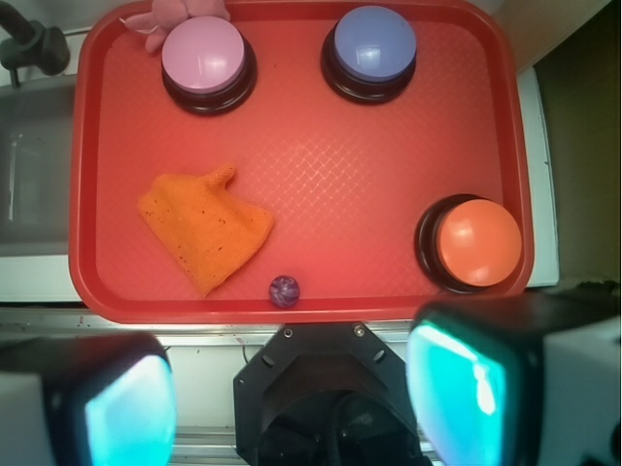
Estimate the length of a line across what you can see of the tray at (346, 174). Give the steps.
Real size: about 40.3 cm
Opposite edges: (73, 163), (525, 160)
Apparent size = sqrt((525 - 73)^2 + (163 - 160)^2) = 452 px
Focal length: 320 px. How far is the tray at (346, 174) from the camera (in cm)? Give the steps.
Depth = focal length * real size / apparent size = 320 * 40.3 / 452 = 28.5 cm
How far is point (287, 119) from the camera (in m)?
0.29
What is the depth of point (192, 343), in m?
0.28
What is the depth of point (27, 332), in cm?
27.6
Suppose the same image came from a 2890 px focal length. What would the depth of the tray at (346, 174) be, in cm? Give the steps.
Depth = focal length * real size / apparent size = 2890 * 40.3 / 452 = 257.7 cm
